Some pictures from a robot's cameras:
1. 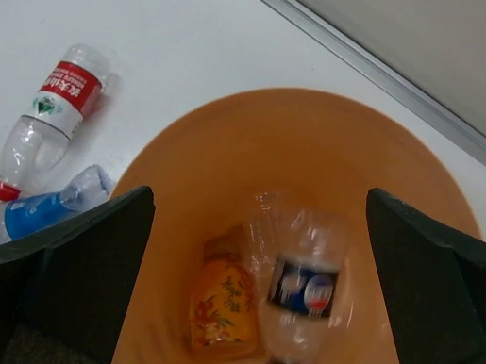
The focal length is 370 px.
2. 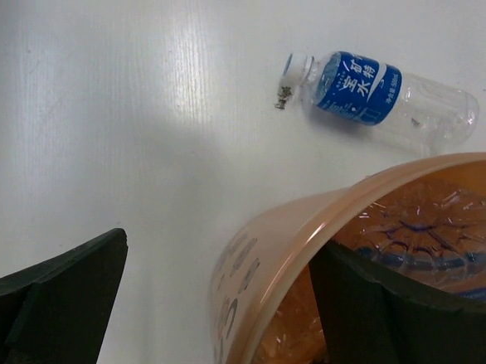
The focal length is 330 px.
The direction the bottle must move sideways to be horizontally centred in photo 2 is left.
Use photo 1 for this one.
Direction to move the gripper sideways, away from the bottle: right.
